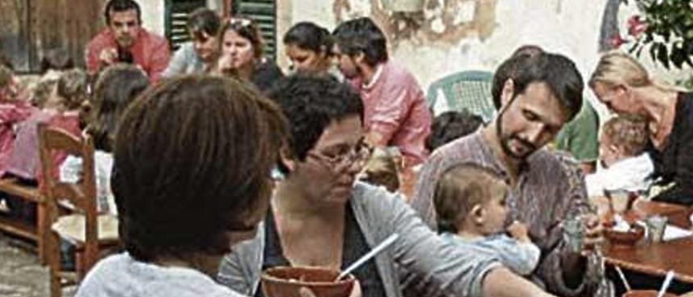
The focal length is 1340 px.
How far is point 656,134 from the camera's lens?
527 cm

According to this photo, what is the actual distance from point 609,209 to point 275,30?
15.9 feet

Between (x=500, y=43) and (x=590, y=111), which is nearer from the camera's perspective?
(x=590, y=111)

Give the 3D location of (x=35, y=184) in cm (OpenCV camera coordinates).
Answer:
(-154, 18, 665)

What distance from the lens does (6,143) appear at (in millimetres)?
6883

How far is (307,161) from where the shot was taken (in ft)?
8.91

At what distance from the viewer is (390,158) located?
16.0 feet

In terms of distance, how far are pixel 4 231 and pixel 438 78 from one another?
2.57m

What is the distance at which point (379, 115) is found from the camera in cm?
633

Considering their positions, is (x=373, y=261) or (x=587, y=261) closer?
(x=373, y=261)

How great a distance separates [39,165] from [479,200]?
362 centimetres

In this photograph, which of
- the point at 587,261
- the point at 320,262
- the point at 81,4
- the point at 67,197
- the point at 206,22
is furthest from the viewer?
the point at 81,4

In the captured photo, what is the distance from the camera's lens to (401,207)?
9.41 feet

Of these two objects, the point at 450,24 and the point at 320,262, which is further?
the point at 450,24

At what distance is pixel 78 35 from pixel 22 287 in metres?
4.04

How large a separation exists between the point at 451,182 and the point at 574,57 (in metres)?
3.77

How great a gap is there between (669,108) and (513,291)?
256 centimetres

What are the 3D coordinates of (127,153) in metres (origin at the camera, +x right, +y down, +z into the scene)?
(-0.29, 0.01, 1.76)

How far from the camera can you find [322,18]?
28.3ft

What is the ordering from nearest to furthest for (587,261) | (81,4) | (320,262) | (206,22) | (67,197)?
(320,262) < (587,261) < (67,197) < (206,22) < (81,4)

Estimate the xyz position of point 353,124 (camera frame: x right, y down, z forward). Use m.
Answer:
(0.01, -0.05, 2.73)

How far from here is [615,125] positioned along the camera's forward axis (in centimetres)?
532

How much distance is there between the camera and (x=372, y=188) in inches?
114
